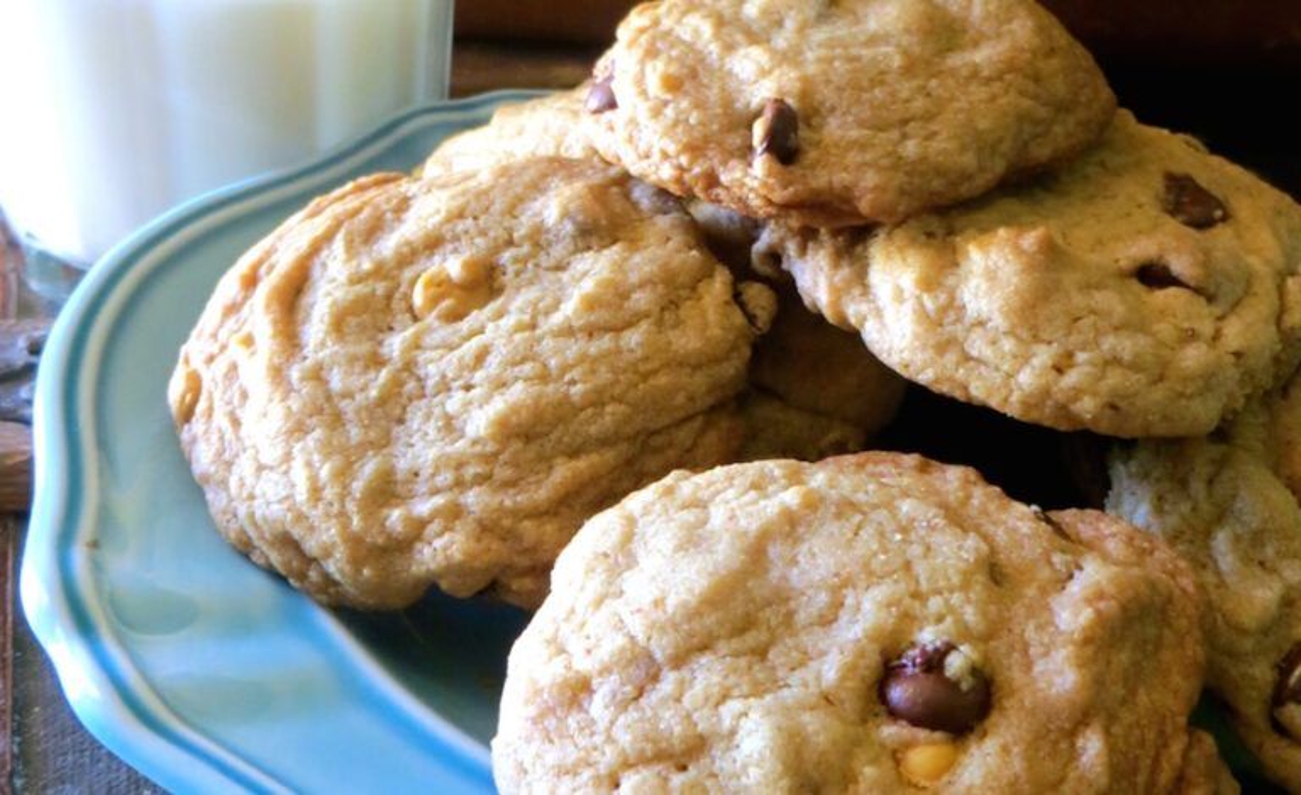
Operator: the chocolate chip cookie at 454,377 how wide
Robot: The width of the chocolate chip cookie at 454,377 is 7.2cm.
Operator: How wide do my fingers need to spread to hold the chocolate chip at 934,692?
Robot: From the image, the width of the chocolate chip at 934,692 is estimated at 1.1cm.
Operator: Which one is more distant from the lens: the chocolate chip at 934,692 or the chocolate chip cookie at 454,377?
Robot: Of the chocolate chip at 934,692 and the chocolate chip cookie at 454,377, the more remote from the camera is the chocolate chip cookie.
